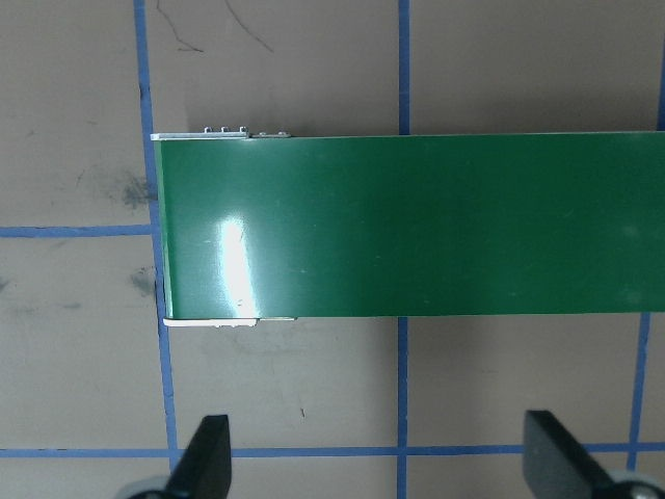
- depth of the point at 272,369
- 49.2cm
- Which is further into the scene, the point at 493,219 or the point at 59,349?
- the point at 59,349
- What depth does the camera see the point at 556,369 at?
- 48.9cm
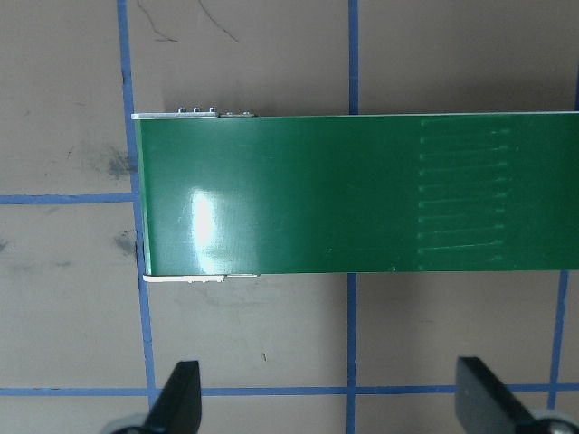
- depth of the point at 210,78
- 44.8cm
- Which is further into the scene, the point at 284,279 or the point at 294,172?
- the point at 284,279
- What depth does the camera see the point at 306,44 at?
- 44.1cm
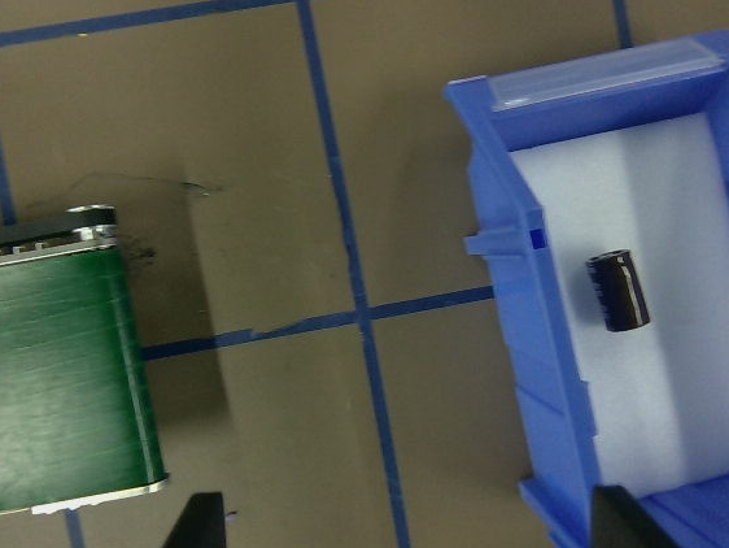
- depth of the point at 463,133
- 45.4cm
- Which is further into the scene, the point at 372,288 or the point at 583,510?
- the point at 372,288
- What depth does the camera see the point at 186,26 at?
- 43.7cm
